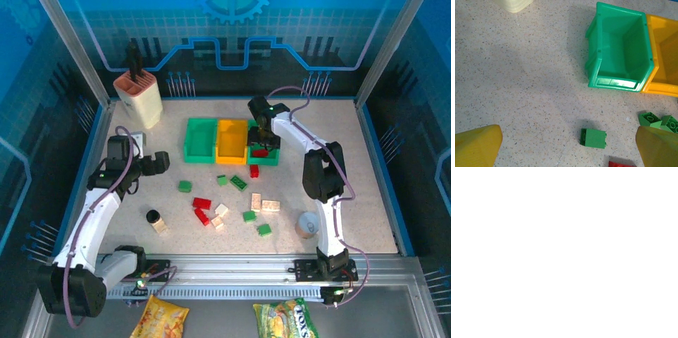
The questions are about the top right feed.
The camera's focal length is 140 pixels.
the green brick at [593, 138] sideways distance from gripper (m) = right: 0.046
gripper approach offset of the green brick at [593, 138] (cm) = 10.8
